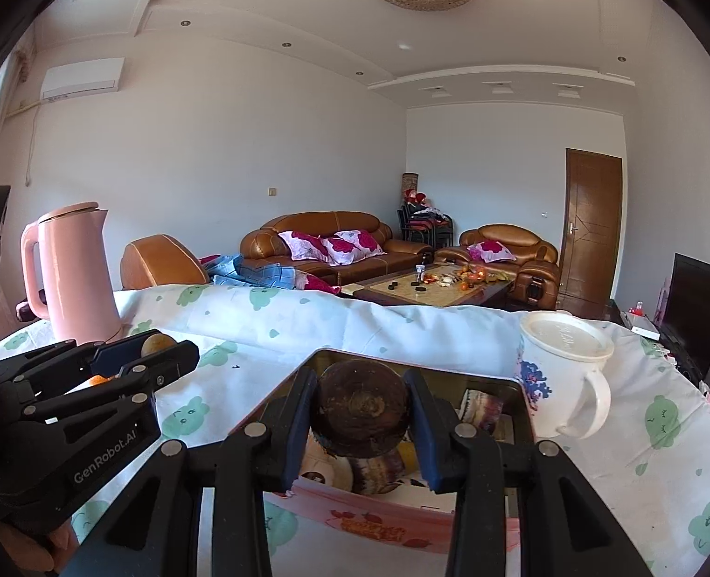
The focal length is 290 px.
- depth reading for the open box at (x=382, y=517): 11.5 cm
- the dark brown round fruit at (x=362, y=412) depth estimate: 9.4 cm
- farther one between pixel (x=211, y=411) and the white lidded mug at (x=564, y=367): pixel (x=211, y=411)
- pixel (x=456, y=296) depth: 163.7 cm
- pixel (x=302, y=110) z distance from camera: 285.1 cm
